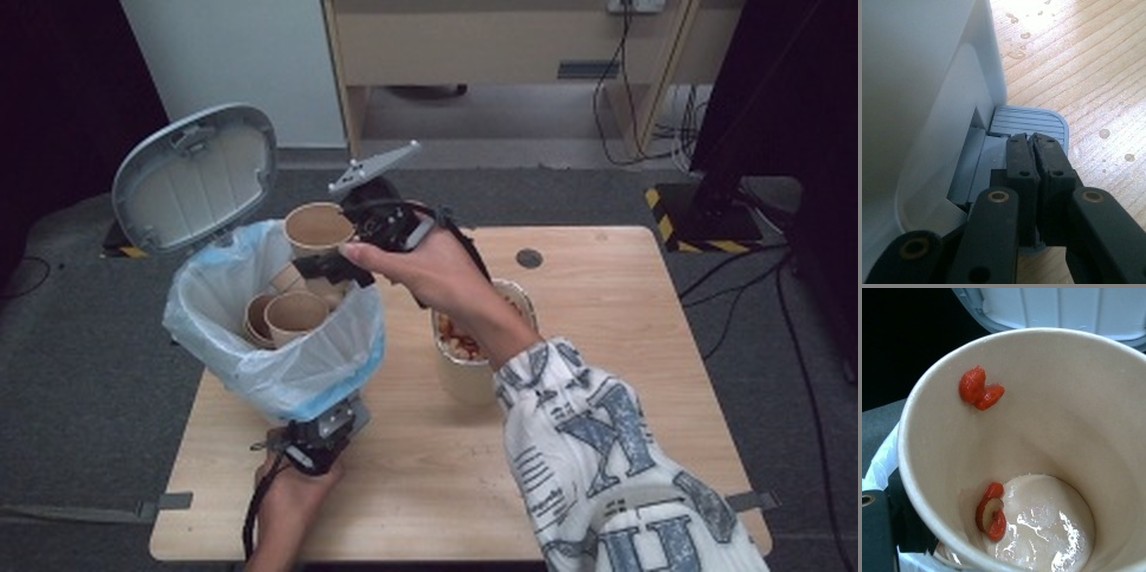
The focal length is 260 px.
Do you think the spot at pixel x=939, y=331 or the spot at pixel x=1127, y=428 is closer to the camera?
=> the spot at pixel x=1127, y=428
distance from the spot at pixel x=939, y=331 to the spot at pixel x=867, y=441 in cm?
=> I'd say 84.3 cm.
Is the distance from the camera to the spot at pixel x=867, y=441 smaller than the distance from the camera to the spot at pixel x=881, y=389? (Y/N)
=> N
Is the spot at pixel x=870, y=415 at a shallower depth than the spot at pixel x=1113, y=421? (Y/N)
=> N
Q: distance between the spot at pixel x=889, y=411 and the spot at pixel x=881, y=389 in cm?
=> I get 55.9 cm.
